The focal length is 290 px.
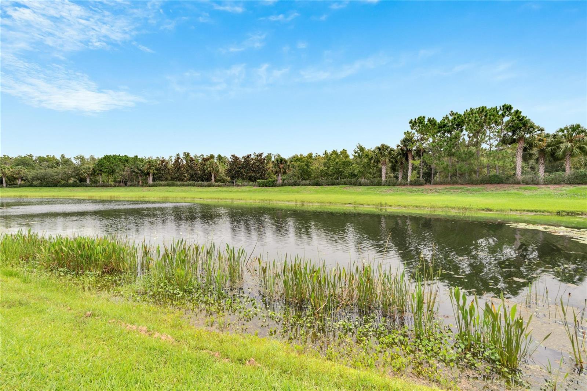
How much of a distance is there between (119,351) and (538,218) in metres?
34.4

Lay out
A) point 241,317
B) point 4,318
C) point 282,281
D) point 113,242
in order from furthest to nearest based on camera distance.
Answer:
point 113,242
point 282,281
point 241,317
point 4,318

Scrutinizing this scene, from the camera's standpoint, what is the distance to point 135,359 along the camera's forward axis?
16.5 feet

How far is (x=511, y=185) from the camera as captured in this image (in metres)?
51.2

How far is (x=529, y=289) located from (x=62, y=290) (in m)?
14.1

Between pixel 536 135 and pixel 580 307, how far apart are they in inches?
2372

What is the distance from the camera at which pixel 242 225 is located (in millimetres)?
26641

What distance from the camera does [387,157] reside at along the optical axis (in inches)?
2827

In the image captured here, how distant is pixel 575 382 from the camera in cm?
575

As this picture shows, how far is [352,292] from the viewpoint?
29.9 feet

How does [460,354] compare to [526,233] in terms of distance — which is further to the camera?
[526,233]

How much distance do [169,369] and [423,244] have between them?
17059 mm

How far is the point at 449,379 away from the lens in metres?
5.80

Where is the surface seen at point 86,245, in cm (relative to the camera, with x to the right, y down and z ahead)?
(-842, 205, 1195)

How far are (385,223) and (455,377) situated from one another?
2176cm

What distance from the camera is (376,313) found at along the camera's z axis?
28.3ft

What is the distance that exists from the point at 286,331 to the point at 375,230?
17.3 meters

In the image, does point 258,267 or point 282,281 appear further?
point 258,267

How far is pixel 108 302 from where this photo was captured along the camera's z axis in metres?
8.14

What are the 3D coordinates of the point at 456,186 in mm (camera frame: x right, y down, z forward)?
(30982, -1638, 55719)

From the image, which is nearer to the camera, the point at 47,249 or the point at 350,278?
the point at 350,278

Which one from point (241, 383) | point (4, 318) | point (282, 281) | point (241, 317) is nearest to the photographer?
point (241, 383)

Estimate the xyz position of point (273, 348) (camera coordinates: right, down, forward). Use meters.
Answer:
(-0.41, 3.20, 6.13)
